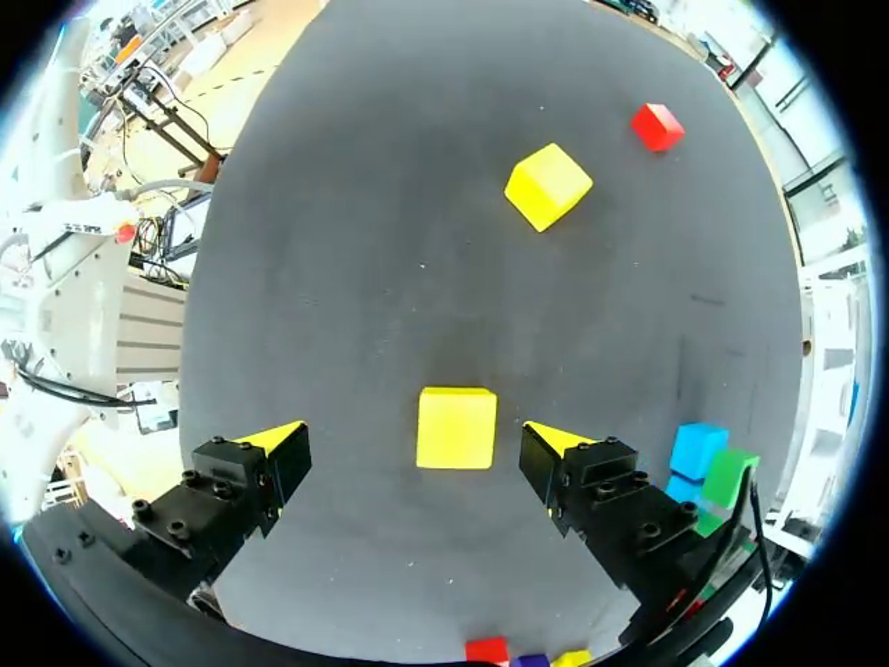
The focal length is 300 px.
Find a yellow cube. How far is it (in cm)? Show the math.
Location: (457, 427)
Edge pixels: (416, 427), (494, 430)
Span in pixels = sqrt((494 - 416)^2 + (430 - 427)^2) = 78 px
Real span: about 2.9 cm
Distance = focal length * real span / span in pixels = 300 * 2.9 / 78 = 11.2 cm
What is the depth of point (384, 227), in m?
0.145
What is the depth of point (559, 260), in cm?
13.8
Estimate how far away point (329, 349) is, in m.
0.140
